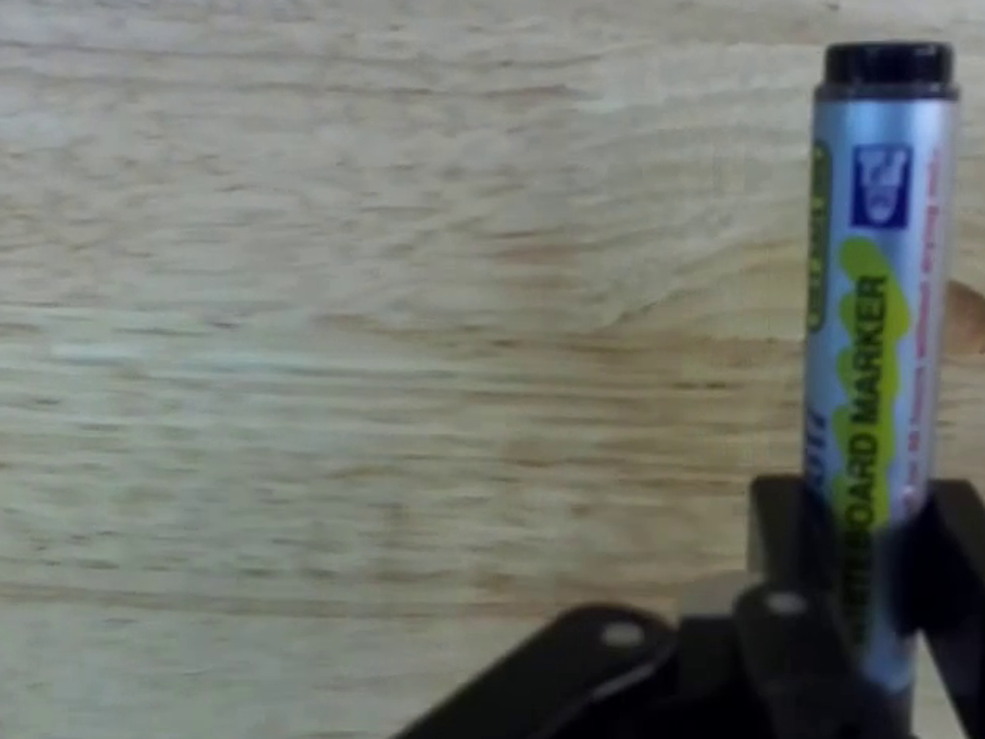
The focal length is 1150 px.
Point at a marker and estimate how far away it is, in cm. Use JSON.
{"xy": [883, 113], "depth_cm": 13.9}
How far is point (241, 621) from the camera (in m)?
0.227
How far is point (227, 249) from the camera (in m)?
0.205
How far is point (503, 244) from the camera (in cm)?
20.5
